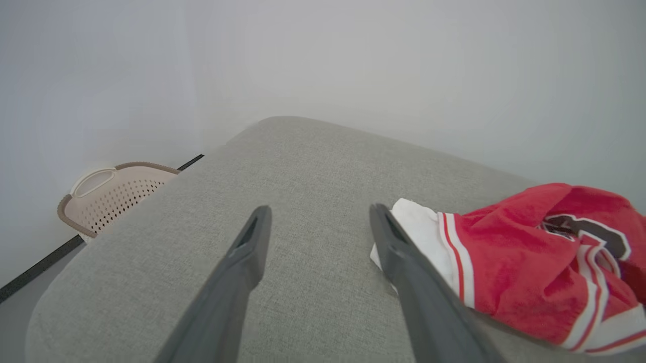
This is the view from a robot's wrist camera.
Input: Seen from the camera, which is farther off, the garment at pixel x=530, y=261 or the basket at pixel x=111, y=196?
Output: Farther: the basket
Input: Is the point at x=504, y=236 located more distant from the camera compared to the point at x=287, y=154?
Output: Nope
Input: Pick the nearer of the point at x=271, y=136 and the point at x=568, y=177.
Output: That would be the point at x=271, y=136.
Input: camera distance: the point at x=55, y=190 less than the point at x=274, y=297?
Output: Nope
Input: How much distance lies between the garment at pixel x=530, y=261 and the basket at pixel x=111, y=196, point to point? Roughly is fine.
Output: It comes to 88 centimeters.
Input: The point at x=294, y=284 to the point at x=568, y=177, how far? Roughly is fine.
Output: Roughly 72 centimeters.
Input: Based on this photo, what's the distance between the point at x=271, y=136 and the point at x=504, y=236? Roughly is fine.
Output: Somewhere around 36 centimeters.
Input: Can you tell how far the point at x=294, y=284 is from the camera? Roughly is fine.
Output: Looks like 22 centimeters.
